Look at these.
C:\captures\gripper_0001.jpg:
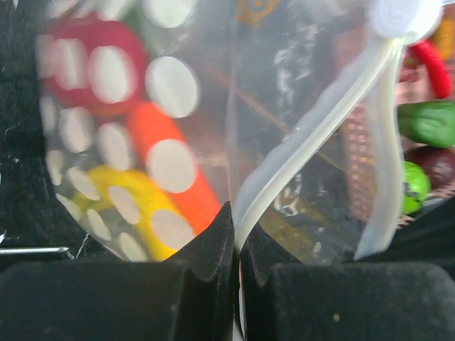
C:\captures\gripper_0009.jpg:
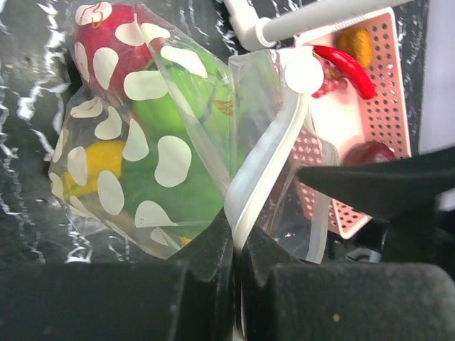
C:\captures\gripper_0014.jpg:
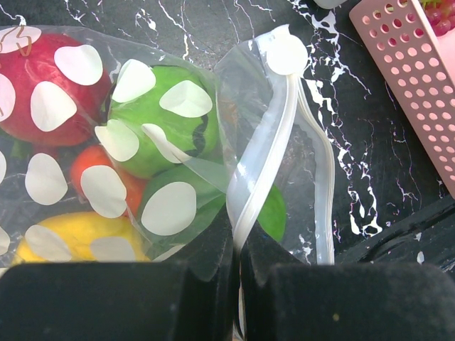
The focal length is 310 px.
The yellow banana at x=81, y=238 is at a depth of 7.3 inches.
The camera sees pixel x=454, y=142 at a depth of 11.9 inches.
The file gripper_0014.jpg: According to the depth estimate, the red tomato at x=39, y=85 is 6.8 inches from the camera.
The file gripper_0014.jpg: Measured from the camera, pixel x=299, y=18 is 11.7 inches away.
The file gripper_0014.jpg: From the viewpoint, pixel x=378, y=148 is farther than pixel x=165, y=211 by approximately 6.3 inches.
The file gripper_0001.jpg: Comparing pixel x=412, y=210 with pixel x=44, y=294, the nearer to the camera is pixel x=44, y=294.
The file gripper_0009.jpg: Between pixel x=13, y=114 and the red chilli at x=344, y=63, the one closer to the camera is pixel x=13, y=114.
